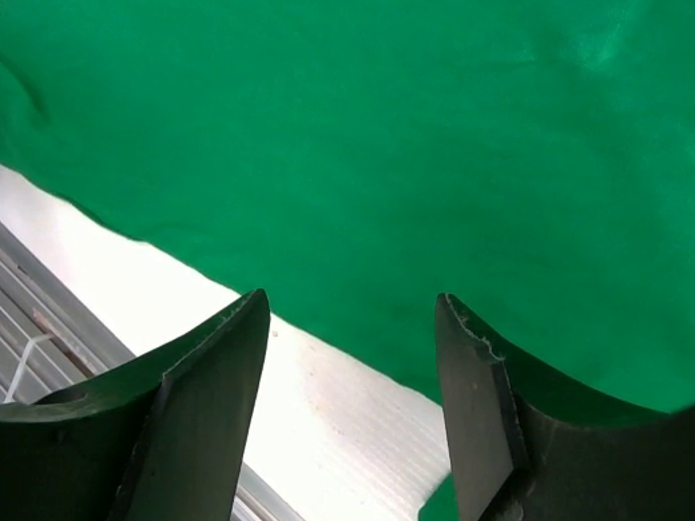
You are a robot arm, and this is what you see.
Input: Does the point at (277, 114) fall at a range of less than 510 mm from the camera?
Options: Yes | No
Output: Yes
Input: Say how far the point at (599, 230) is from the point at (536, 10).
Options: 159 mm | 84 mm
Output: 84 mm
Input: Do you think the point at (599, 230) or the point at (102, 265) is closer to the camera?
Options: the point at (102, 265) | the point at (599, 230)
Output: the point at (599, 230)
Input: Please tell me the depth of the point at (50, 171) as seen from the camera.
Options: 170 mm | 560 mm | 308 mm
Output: 308 mm
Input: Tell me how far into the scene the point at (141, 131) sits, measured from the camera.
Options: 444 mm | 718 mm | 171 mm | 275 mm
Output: 275 mm
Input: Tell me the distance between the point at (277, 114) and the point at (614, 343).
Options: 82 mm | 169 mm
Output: 169 mm
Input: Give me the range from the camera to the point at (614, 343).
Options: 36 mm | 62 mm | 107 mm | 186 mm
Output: 186 mm
